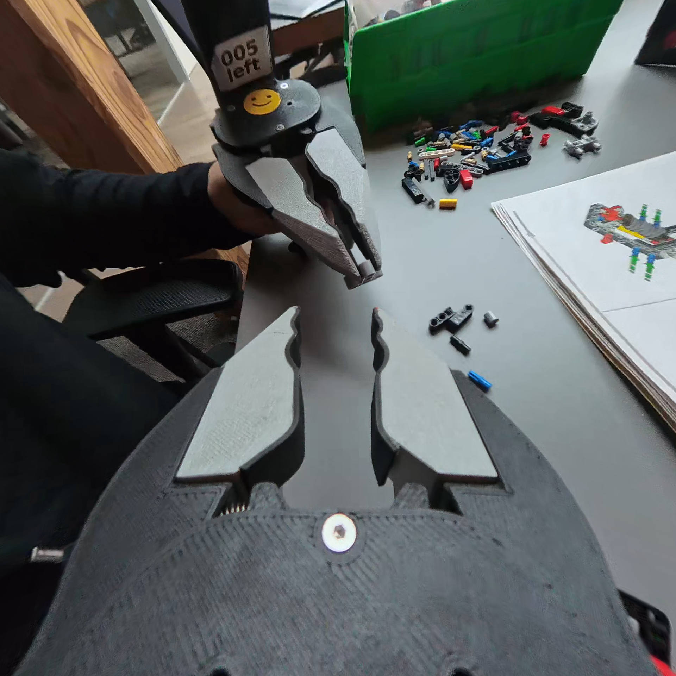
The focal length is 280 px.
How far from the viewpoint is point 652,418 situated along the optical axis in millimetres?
160

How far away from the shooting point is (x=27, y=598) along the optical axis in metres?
0.158

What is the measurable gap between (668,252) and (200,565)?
320mm

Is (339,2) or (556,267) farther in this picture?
(339,2)

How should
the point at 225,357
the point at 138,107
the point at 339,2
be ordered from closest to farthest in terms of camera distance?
the point at 339,2
the point at 138,107
the point at 225,357

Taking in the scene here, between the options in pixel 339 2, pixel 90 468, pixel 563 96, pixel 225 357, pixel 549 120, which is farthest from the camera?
pixel 225 357

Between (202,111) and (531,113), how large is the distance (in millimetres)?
3410

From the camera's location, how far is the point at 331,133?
18.3cm

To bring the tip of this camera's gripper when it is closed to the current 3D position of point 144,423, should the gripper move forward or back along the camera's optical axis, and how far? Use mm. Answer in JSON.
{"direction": "forward", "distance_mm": 109}

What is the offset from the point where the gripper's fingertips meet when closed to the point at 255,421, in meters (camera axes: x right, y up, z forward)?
(-0.022, -0.036, -0.078)

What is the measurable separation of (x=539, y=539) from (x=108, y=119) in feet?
2.954

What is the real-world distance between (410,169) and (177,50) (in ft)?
15.857

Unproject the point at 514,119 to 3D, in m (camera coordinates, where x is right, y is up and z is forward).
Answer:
(0.202, 0.250, 0.324)

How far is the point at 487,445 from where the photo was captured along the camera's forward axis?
0.229 feet

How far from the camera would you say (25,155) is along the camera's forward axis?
0.271 meters

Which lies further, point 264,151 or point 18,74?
point 18,74

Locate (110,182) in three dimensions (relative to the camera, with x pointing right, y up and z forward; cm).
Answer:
(-22.8, 15.5, 28.4)

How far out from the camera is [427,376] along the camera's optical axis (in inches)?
3.60

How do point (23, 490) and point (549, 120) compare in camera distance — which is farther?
point (549, 120)

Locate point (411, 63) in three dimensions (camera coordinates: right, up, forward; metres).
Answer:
(0.084, 0.313, 0.324)

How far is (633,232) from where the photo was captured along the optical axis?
22.1cm

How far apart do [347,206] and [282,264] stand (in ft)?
0.486

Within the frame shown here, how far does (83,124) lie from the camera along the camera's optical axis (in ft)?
1.957

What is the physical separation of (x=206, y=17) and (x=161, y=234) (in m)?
0.192

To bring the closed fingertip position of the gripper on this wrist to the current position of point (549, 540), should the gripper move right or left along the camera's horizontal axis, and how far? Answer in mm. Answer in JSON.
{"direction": "right", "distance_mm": 40}

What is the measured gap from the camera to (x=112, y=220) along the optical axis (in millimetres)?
286

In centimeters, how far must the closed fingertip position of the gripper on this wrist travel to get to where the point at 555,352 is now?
15.3
